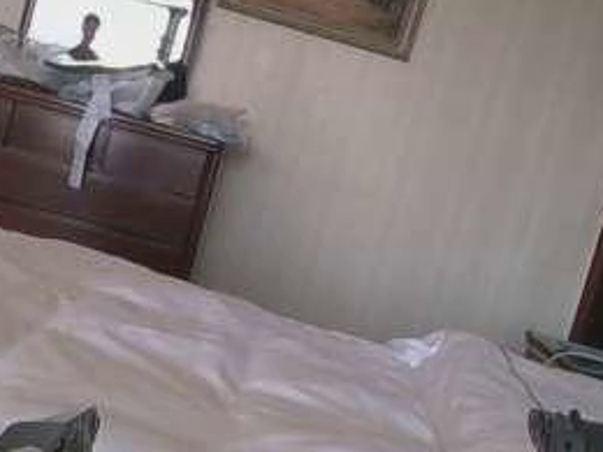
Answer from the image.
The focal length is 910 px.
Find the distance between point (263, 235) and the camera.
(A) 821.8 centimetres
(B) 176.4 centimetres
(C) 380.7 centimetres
C
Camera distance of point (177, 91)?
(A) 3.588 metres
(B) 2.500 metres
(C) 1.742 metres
A
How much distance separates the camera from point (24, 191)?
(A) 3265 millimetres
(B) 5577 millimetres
A
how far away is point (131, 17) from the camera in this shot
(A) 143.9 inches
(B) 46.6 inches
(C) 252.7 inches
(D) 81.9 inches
A
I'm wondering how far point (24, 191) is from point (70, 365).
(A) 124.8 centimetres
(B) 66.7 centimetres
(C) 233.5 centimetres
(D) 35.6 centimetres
C
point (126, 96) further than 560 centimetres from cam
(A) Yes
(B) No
B
